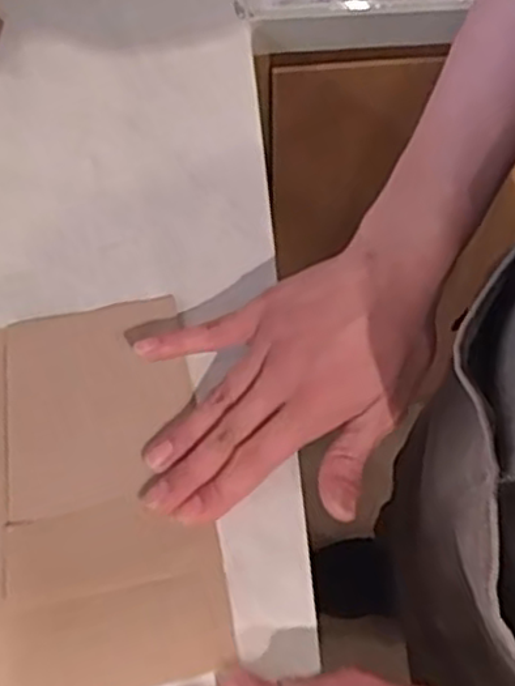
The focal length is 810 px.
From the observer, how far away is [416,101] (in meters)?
0.728

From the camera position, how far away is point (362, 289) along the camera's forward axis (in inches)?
16.98

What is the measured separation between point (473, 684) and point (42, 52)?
1.708 ft

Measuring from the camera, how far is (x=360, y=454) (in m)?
0.435

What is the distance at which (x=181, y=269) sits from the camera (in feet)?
1.714

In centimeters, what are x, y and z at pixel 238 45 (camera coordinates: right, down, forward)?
(-1.6, -24.1, 62.9)

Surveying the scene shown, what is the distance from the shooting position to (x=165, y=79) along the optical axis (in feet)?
2.013

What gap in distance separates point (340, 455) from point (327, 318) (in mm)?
70

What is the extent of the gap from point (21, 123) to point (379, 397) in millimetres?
335

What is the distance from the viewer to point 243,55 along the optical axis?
2.049 ft

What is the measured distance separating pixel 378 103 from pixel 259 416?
402 mm

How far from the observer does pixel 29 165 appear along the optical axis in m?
0.567

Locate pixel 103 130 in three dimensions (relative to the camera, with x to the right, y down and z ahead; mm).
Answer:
(-112, -156, 584)

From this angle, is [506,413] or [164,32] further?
[164,32]

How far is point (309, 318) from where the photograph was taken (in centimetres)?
43.8

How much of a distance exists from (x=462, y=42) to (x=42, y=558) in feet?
1.121

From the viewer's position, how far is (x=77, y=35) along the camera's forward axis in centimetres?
62.6

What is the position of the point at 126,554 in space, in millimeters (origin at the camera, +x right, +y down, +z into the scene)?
(-63, 100, 436)

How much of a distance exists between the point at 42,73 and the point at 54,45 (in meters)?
0.033
